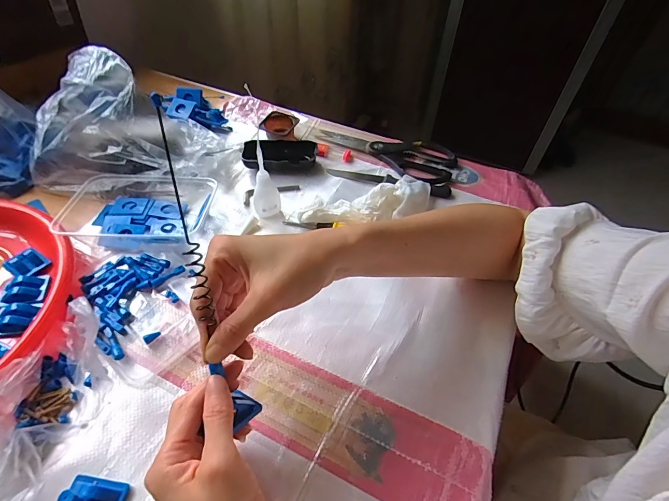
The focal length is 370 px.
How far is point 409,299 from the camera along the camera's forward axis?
407 millimetres

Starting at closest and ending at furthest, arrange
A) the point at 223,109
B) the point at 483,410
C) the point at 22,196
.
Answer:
1. the point at 483,410
2. the point at 22,196
3. the point at 223,109

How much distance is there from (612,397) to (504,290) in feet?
1.32

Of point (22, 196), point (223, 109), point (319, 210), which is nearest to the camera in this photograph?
point (319, 210)

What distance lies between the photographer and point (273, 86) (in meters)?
1.30

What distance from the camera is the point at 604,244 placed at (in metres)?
0.31

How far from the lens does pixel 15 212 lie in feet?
1.45

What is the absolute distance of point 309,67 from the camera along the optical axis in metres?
1.61

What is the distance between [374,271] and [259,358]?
0.468ft

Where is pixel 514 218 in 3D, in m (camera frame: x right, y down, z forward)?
(0.191, -0.034, 0.390)

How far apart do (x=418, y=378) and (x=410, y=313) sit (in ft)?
0.23

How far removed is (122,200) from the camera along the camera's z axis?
0.49 metres

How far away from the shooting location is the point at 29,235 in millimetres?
442

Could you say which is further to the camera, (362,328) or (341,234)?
(362,328)

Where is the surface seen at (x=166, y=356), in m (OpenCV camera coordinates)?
(-0.164, 0.104, 0.359)

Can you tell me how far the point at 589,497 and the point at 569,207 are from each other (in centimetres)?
26.3

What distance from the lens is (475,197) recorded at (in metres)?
0.53

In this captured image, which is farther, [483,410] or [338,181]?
[338,181]

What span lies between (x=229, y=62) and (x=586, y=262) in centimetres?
119.0

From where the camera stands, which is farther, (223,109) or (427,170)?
(223,109)

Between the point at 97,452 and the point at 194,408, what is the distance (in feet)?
0.41

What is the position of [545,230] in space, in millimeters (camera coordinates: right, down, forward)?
(192, -18, 336)

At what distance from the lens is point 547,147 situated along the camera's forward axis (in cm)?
211.1
